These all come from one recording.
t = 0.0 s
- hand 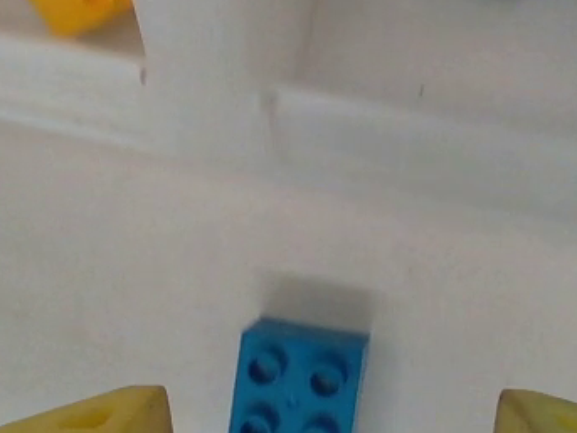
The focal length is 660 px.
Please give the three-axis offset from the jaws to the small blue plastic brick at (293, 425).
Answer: Left by 1.0 centimeters; down by 5.8 centimeters; forward by 5.3 centimeters
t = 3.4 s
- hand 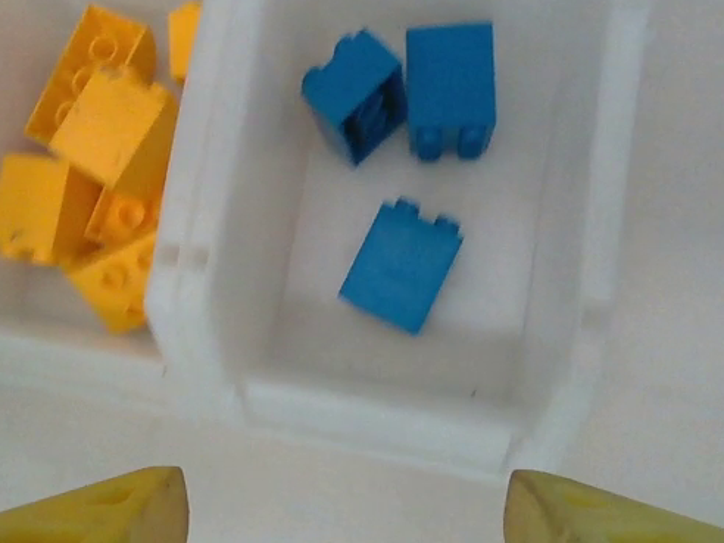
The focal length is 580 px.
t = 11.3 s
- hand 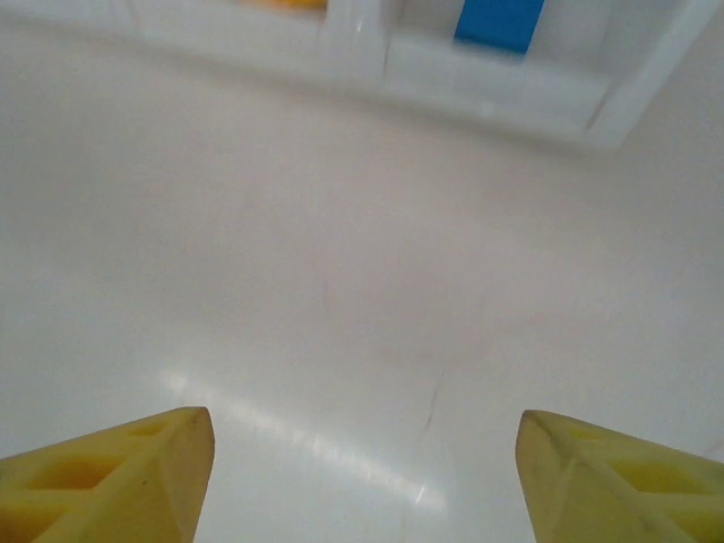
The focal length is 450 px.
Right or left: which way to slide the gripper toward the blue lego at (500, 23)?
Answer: Right
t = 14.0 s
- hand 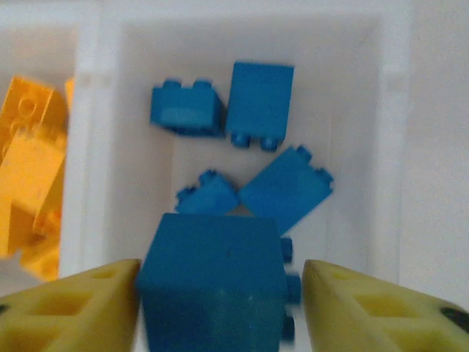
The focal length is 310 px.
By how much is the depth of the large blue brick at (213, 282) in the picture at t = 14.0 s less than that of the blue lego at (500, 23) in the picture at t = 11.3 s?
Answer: 11.1 centimeters
